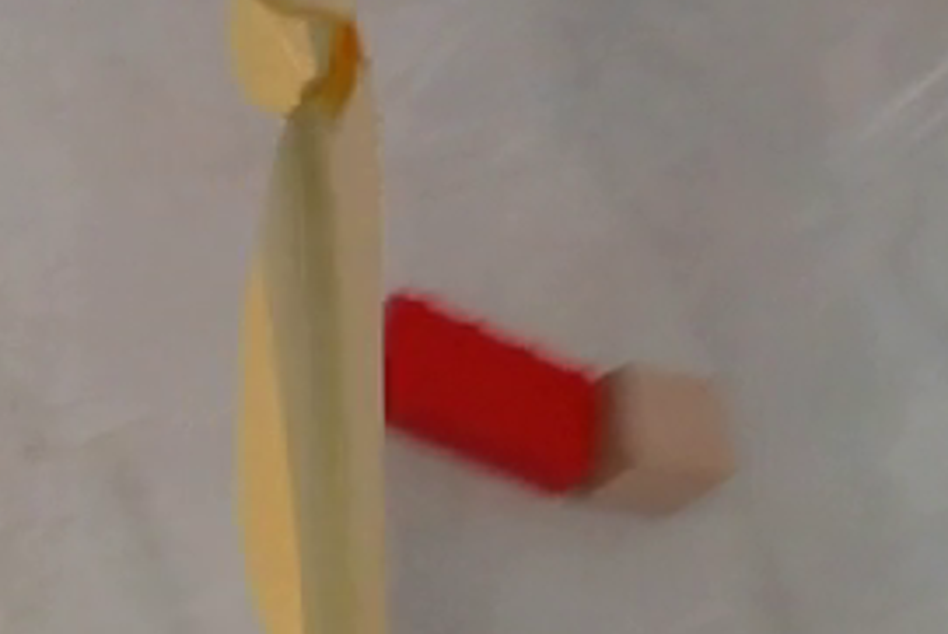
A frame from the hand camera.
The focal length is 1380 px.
Quick check: how far is the red block at x=477, y=390 from the small wooden block at x=662, y=450?
About 5.1 cm

Estimate the small wooden block at x=662, y=450's real width, not how big it looks in the image.
About 3.5 cm

Can you tell how far the small wooden block at x=662, y=450 is from the camera?
About 36.0 cm

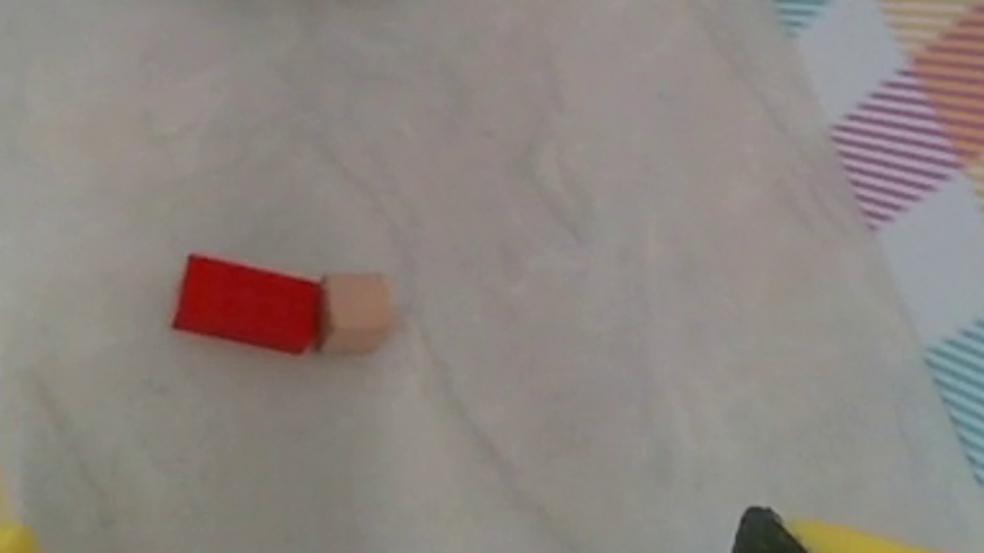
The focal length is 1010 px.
Quick check: how far is the red block at x=252, y=305 from the small wooden cube at x=354, y=313?
About 4.8 cm

Estimate the red block at x=252, y=305's real width, not how big it looks in the image.
About 3.4 cm

Can you tell how far the small wooden cube at x=354, y=313 is from the camera?
About 47.1 cm

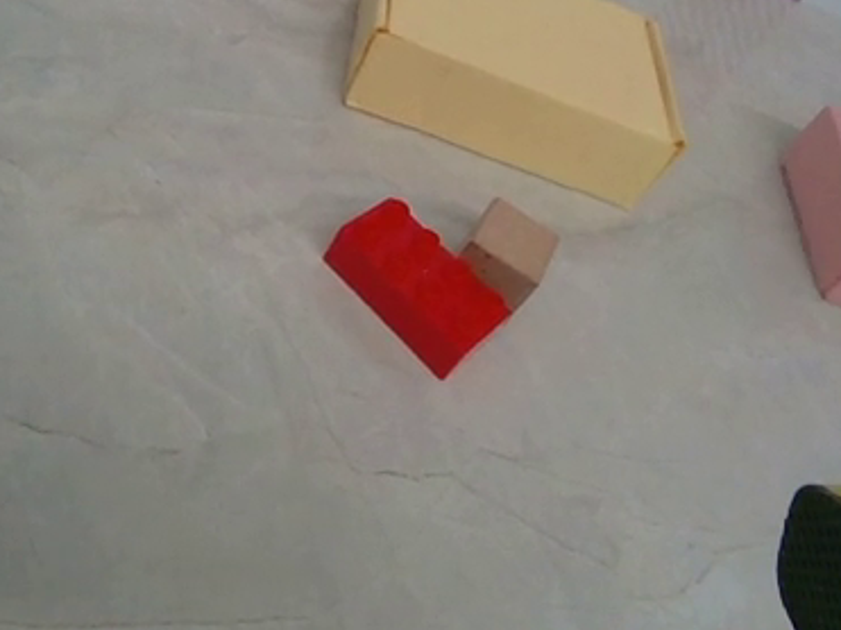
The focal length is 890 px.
Quick check: how far is the red toy brick at x=422, y=288 from the small wooden cube at x=508, y=252?
About 3.8 cm

Estimate the red toy brick at x=422, y=288's real width, not how big it looks in the image.
About 3.4 cm

Can you tell how far the yellow box at x=488, y=55 is from the camera?
About 39.0 cm

